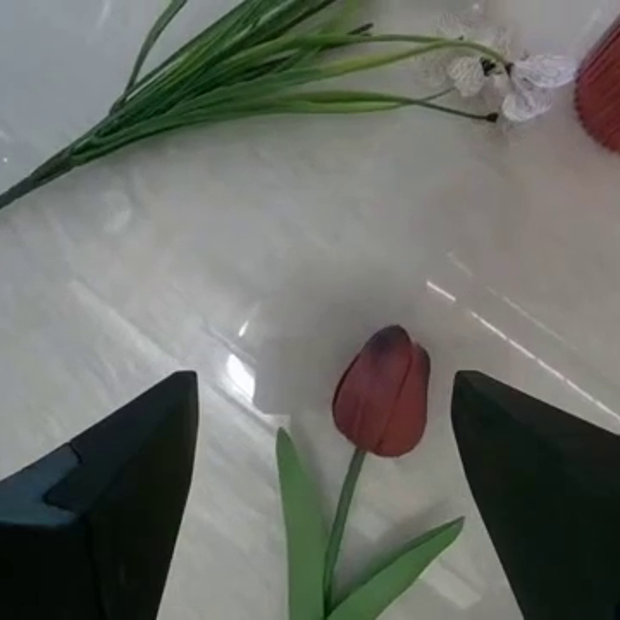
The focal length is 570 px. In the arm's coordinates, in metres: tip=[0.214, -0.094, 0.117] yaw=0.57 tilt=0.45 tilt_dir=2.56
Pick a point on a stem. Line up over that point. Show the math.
Stem: pixel (360, 453)
Going straight down, the gripper lands at: (369, 369)
Offset right in the picture ≈ -0.004 m
Offset up in the picture ≈ -0.034 m
Picture right, in the arm's axes = (cos(yaw), sin(yaw)) = (cos(0.57), sin(0.57)) = (0.842, 0.540)
Picture up, in the arm's axes = (-sin(yaw), cos(yaw)) = (-0.540, 0.842)
Move = offset right · picture right + offset up · picture up = -0.004 · (0.842, 0.540) + (-0.034) · (-0.540, 0.842) = (0.015, -0.031) m
Goal = tip + move = (0.214, -0.094) + (0.015, -0.031) = (0.229, -0.125) m
Distance to move = √(0.015² + (-0.031)²) = 0.034 m
Lined up to begin with (within 0.02 m)? 0.034 ≥ 0.02, so no
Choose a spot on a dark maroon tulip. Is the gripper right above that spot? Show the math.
Dark maroon tulip: pixel (379, 405)
Going straight down, the gripper lands at: (369, 369)
Offset right in the picture ≈ 0.004 m
Offset up in the picture ≈ -0.013 m
Picture right, in the arm's axes = (cos(yaw), sin(yaw)) = (cos(0.57), sin(0.57)) = (0.842, 0.540)
Picture up, in the arm's axes = (-sin(yaw), cos(yaw)) = (-0.540, 0.842)
Move = offset right · picture right + offset up · picture up = 0.004 · (0.842, 0.540) + (-0.013) · (-0.540, 0.842) = (0.010, -0.009) m
Goal = tip + move = (0.214, -0.094) + (0.010, -0.009) = (0.224, -0.103) m
Distance to move = √(0.010² + (-0.009)²) = 0.013 m
Lined up (within 0.02 m)? 0.013 < 0.02, so yes
